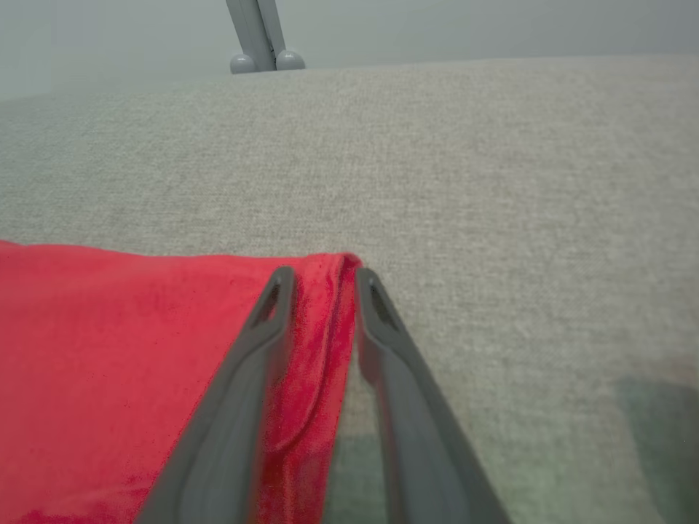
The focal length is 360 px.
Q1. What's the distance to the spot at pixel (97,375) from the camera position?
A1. 9.1 cm.

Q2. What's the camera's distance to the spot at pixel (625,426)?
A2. 8.1 cm.

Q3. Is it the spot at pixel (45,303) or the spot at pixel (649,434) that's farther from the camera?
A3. The spot at pixel (45,303).

